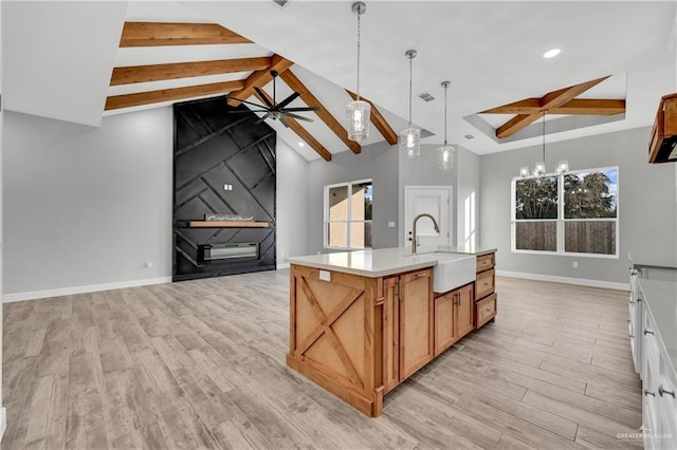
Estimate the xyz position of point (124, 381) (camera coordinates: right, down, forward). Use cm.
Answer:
(-162, 119, 224)

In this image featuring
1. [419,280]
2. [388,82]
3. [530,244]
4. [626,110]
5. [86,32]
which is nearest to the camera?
[419,280]

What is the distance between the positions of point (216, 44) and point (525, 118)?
530 centimetres

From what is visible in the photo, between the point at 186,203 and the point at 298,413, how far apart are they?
17.9ft

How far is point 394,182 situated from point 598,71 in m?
3.82

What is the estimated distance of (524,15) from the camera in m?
2.43

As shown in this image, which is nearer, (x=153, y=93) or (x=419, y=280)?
(x=419, y=280)

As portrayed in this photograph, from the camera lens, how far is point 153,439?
164cm

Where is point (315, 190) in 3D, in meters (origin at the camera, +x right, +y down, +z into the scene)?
(-0.66, -0.99, 8.55)

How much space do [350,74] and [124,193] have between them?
475cm

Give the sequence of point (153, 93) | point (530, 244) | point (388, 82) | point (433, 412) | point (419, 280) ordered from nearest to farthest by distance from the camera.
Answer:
point (433, 412) → point (419, 280) → point (388, 82) → point (153, 93) → point (530, 244)

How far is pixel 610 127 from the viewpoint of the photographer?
5.20m

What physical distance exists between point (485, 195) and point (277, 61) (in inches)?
212

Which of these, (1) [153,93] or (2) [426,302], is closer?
(2) [426,302]

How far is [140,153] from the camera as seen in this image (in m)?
5.67

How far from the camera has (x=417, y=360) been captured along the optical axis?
89.0 inches

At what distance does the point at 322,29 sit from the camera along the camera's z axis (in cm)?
264

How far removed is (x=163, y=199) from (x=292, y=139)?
139 inches

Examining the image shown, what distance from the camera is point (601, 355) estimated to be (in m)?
2.68

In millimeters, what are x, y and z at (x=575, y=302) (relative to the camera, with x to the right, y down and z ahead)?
(3561, 1166, 4449)

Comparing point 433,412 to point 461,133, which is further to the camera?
point 461,133

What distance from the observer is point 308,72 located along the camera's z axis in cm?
553

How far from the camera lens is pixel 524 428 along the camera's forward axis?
174cm
